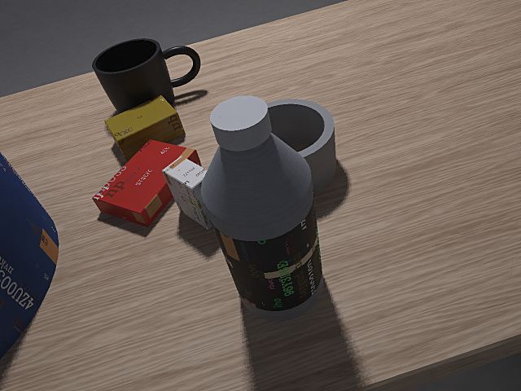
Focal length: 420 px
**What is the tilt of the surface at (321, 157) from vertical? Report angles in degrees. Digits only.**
0

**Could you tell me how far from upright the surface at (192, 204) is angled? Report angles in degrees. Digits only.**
0

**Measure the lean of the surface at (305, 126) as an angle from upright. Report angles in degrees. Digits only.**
0

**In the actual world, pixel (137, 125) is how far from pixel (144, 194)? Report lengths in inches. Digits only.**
4.1

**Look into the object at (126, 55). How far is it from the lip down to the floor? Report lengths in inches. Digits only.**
2.4

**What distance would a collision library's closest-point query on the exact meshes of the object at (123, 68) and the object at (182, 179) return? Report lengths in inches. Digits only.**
6.3

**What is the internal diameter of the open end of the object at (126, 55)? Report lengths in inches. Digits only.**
2.9

